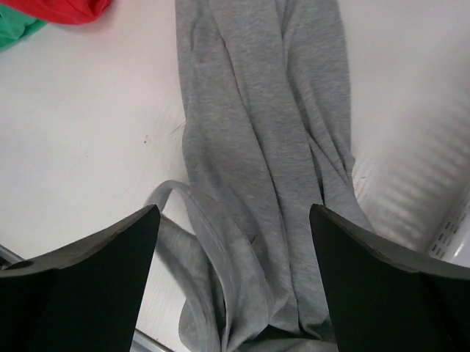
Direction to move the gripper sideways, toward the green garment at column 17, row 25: left.
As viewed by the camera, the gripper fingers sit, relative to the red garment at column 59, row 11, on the right.
